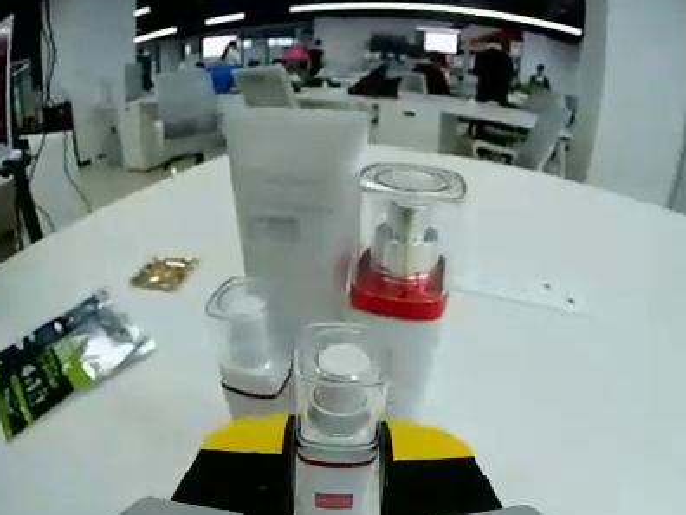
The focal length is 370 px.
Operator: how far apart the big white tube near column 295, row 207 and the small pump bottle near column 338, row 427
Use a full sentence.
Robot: The distance separating the big white tube near column 295, row 207 and the small pump bottle near column 338, row 427 is roughly 8.0 cm.
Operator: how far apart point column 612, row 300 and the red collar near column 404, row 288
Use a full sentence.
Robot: The distance separating point column 612, row 300 and the red collar near column 404, row 288 is roughly 35.9 cm.
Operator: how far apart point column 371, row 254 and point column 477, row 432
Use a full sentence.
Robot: The distance separating point column 371, row 254 and point column 477, row 432 is roughly 15.9 cm.
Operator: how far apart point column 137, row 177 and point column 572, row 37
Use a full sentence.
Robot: The distance separating point column 137, row 177 and point column 572, row 37 is roughly 536.0 cm.
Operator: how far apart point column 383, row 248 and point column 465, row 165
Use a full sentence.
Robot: The distance separating point column 383, row 248 and point column 465, row 165 is roughly 75.6 cm.
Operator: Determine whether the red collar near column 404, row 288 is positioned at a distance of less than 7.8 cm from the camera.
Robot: no
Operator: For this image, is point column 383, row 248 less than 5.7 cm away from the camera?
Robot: no
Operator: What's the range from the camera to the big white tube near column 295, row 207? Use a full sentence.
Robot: The big white tube near column 295, row 207 lies at roughly 13.7 cm from the camera.
